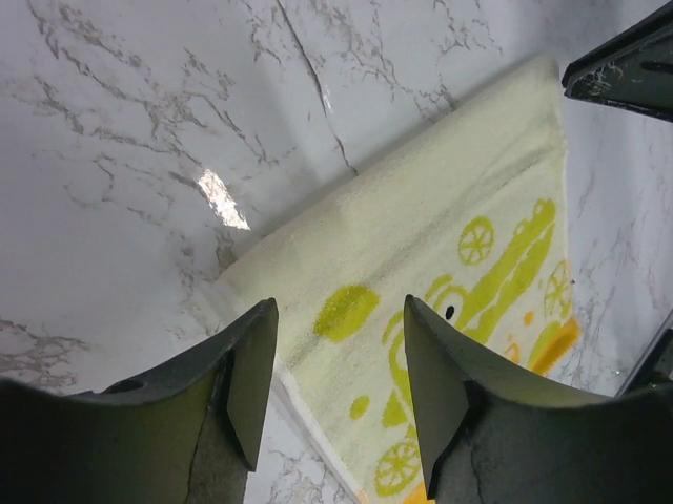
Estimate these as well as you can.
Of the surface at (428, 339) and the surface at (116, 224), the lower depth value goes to the surface at (428, 339).
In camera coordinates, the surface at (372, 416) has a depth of 243 mm.
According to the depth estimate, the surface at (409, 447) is 265 mm from the camera.
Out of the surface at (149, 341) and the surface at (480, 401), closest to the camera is the surface at (480, 401).
